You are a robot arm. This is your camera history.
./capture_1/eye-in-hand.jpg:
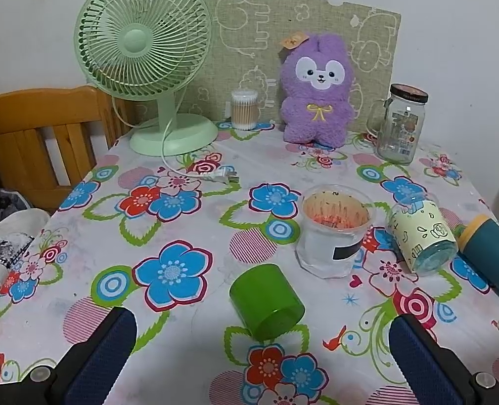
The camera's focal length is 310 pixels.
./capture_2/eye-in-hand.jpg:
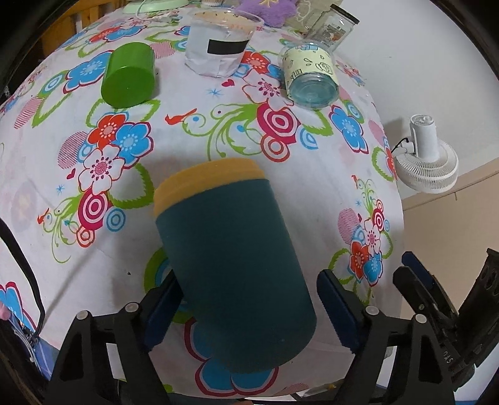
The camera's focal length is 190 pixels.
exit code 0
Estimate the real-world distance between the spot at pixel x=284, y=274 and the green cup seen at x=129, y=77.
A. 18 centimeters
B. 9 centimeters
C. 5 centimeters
A

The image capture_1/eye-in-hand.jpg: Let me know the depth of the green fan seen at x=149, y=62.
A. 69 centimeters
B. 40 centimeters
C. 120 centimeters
B

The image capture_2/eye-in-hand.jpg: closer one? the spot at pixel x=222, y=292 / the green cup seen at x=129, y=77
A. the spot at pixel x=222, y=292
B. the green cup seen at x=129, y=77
A

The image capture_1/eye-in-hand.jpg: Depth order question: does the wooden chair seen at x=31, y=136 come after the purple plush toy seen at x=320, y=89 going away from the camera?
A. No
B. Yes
B

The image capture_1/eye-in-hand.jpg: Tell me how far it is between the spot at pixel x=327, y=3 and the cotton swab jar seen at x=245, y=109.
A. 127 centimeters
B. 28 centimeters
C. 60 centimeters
B

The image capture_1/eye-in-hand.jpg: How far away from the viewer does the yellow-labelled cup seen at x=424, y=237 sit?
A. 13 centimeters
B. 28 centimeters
B

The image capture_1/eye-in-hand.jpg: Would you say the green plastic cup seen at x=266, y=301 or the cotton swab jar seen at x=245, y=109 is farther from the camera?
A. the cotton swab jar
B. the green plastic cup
A

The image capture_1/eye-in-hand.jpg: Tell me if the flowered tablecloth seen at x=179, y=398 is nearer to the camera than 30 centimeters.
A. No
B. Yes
B

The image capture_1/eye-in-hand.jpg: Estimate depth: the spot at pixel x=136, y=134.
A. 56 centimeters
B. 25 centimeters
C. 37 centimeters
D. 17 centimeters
A

